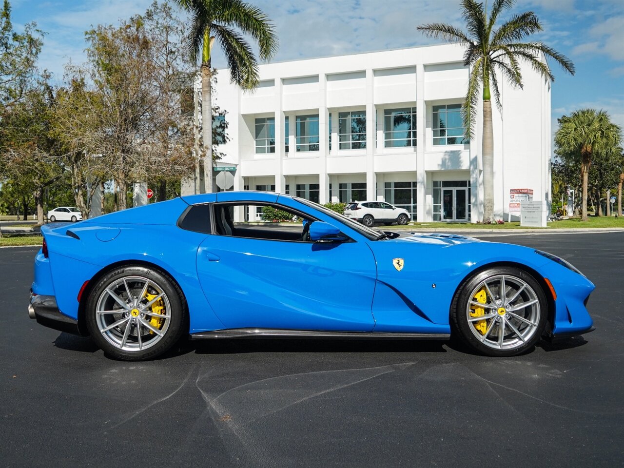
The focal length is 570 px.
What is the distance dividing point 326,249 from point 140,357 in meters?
1.77

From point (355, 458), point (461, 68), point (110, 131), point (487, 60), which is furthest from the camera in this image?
point (461, 68)

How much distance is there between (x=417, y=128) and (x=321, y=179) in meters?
7.67

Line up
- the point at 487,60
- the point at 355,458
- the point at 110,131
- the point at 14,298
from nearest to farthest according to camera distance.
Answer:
the point at 355,458
the point at 14,298
the point at 110,131
the point at 487,60

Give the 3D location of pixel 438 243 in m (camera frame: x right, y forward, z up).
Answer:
(1.06, 4.80, -0.08)

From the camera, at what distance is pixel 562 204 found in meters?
60.3

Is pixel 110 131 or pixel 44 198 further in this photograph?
pixel 44 198

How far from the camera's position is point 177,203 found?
16.4 feet

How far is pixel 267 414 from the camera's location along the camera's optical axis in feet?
11.4

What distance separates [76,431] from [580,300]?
388cm

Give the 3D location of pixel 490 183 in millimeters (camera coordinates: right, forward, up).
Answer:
(9608, 30859, 2747)

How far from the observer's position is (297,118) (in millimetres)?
43906

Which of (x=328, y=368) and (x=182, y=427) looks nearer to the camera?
(x=182, y=427)

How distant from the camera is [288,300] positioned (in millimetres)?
4594

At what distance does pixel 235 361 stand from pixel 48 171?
1007 inches

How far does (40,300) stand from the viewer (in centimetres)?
485

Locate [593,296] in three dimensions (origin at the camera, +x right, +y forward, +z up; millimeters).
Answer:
(3772, 7668, -833)

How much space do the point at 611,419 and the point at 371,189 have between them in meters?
37.2

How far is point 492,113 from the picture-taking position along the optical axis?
38.3 metres

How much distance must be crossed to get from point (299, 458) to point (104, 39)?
25.3m

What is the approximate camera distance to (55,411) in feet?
11.8

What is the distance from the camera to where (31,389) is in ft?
13.3

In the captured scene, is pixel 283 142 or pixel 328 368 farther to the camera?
pixel 283 142
